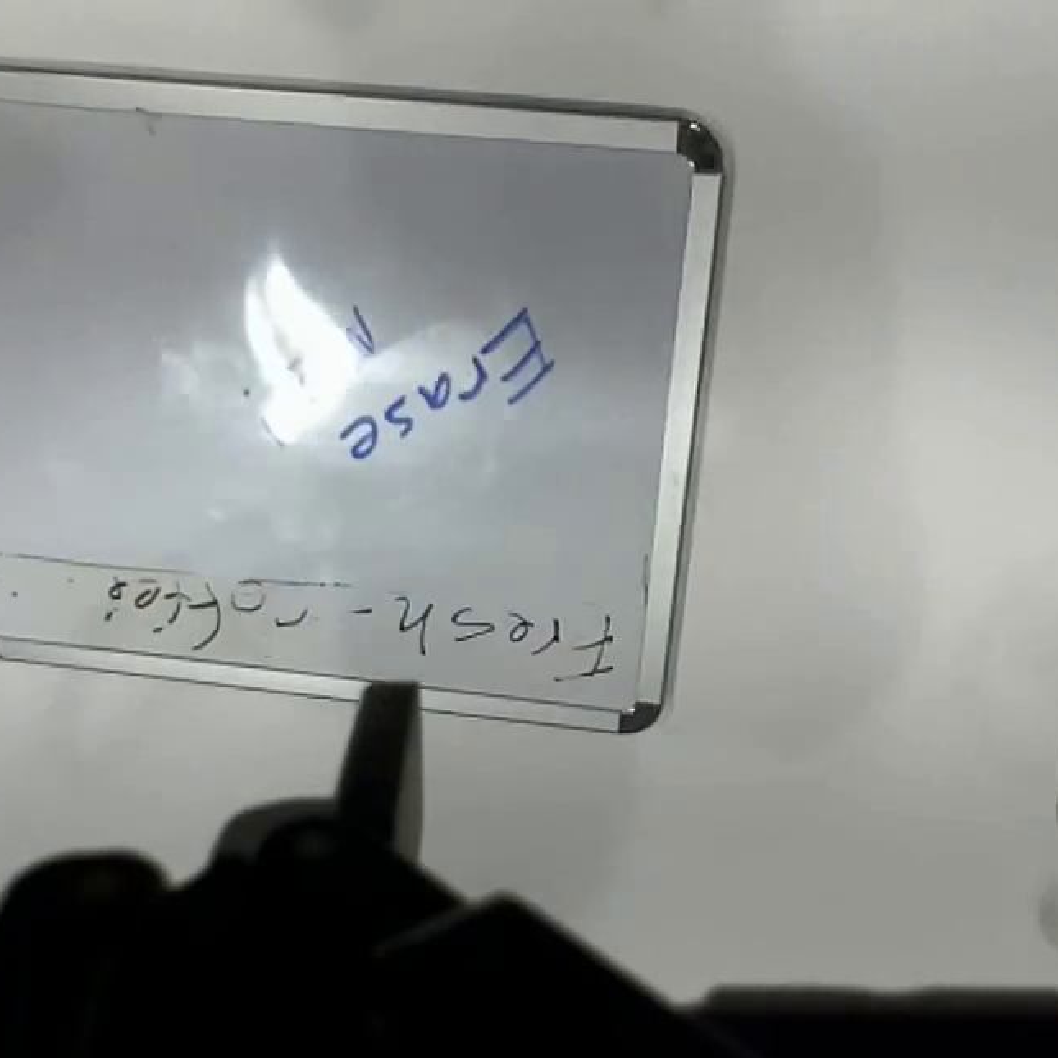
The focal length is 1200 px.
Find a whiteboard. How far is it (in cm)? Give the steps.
Pixel: (310, 314)
Edge pixels: (249, 687), (309, 89)
Span in pixels = √((309 - 249)² + (687 - 89)²) = 601 px
Real span ≈ 28.7 cm
Distance = focal length · real span / span in pixels = 1200 · 28.7 / 601 = 57.3 cm
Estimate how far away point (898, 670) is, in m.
0.572
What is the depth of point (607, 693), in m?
0.596
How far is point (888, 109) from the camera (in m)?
0.472
